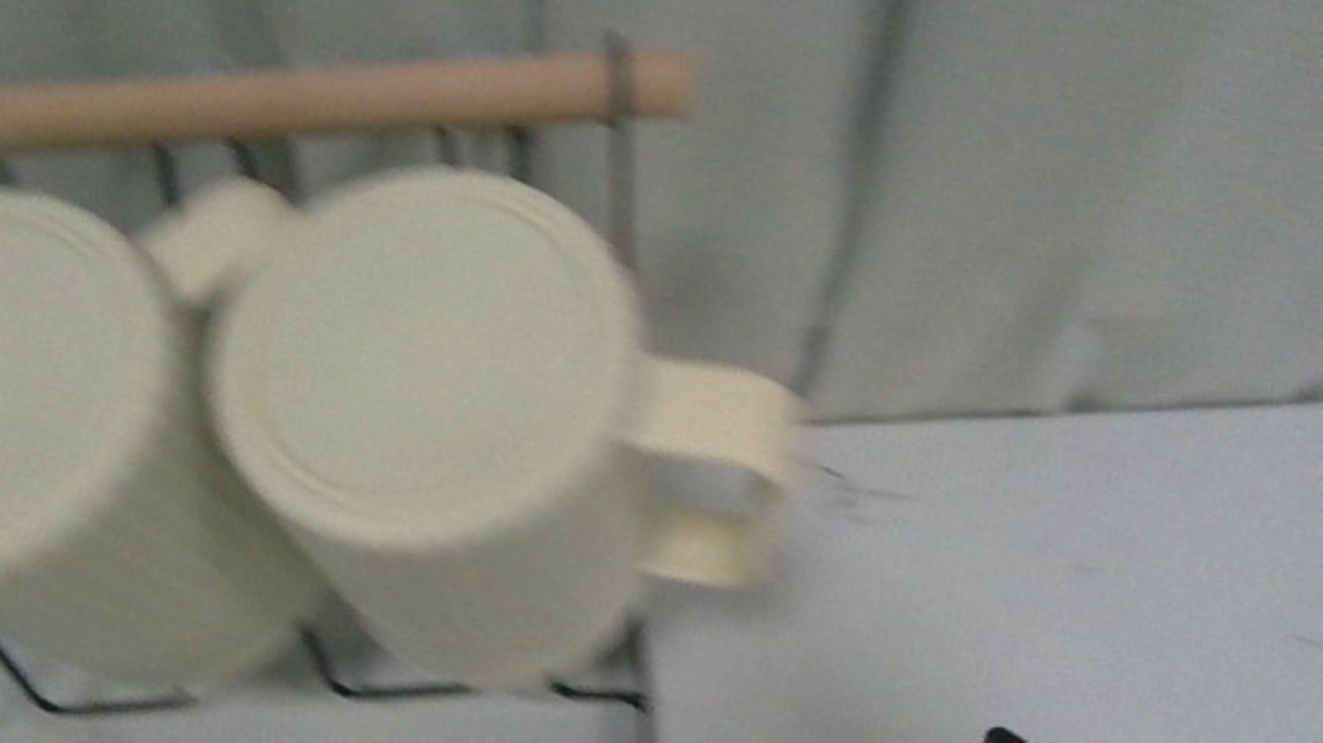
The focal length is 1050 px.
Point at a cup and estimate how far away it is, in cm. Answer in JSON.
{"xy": [437, 395], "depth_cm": 18.7}
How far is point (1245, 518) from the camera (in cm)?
37.6
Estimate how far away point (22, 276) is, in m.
0.195
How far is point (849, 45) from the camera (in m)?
0.273
